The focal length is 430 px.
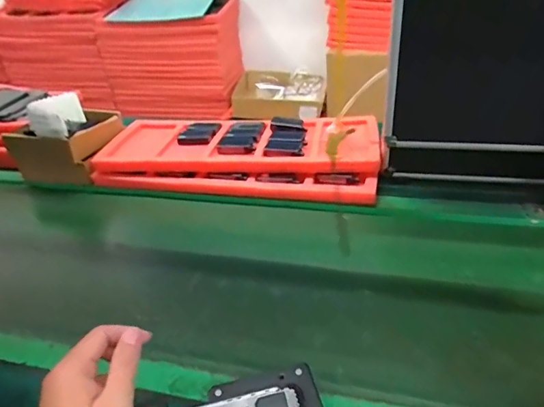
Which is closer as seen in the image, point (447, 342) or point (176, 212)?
point (447, 342)

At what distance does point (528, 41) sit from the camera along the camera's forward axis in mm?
601

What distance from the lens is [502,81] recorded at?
0.637 m

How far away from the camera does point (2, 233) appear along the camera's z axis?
0.798 m

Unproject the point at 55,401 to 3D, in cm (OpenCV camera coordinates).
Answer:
(-16.6, 15.2, 32.8)

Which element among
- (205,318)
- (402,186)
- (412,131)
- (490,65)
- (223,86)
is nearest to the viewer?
(205,318)

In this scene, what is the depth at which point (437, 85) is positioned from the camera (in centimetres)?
65.7

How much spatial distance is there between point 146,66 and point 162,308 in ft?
5.658

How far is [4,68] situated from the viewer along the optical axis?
2.094 m

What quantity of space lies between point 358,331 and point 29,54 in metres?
2.161

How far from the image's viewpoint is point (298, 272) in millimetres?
600

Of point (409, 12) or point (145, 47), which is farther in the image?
point (145, 47)

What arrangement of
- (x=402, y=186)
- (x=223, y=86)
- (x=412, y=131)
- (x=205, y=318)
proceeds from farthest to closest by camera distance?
(x=223, y=86)
(x=402, y=186)
(x=412, y=131)
(x=205, y=318)

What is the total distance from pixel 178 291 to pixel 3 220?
45.2 centimetres

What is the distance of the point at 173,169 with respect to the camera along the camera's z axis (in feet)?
2.795

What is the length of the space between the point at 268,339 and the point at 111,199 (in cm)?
47.4

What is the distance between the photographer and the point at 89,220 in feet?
2.731

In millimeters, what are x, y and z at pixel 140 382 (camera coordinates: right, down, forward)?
(-145, 196, 468)

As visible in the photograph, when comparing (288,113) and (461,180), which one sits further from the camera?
(288,113)

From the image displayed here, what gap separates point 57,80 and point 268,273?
2.099 meters

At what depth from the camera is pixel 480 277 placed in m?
0.592

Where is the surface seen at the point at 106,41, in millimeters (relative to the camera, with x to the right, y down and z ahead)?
(-768, -752, 1976)

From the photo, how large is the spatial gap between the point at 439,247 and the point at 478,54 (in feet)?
0.954
